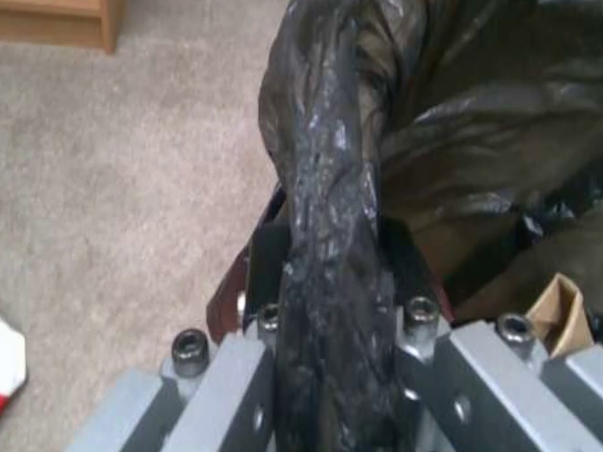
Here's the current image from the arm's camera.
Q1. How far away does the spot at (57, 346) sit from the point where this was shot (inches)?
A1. Approx. 21 inches

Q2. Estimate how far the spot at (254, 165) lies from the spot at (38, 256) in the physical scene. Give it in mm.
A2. Approx. 356 millimetres

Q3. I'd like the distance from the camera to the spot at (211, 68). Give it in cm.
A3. Approx. 91 centimetres

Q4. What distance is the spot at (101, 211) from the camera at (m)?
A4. Approx. 0.66 metres

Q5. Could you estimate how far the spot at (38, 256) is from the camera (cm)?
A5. Approx. 60 centimetres

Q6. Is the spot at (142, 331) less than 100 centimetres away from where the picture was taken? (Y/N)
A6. Y

